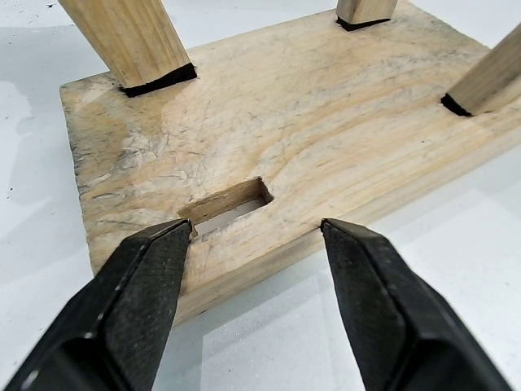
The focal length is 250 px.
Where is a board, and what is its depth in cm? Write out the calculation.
Position in the image: (312, 117)
Edge pixels: (83, 213), (449, 111)
Span in pixels = √((449 - 83)² + (213 - 111)²) = 380 px
Physical span ≈ 18.9 cm
Distance = focal length × physical span / span in pixels = 250 × 18.9 / 380 = 12.4 cm
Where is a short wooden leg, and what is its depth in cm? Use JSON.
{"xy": [133, 36], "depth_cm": 13.1}
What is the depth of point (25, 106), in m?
0.191
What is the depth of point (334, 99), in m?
0.140
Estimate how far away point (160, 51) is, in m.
0.140
